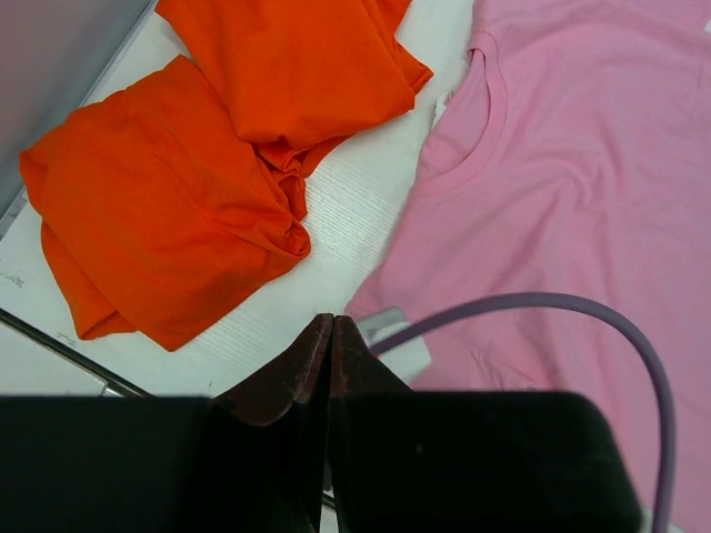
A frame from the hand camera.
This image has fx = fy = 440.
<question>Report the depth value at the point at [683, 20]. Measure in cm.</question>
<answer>44.5</answer>
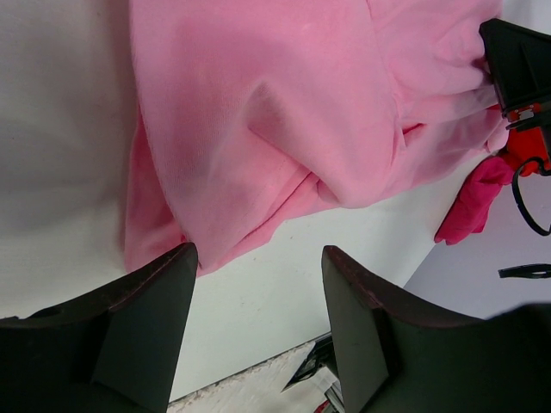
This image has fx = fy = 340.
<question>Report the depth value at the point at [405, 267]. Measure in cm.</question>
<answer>67.4</answer>
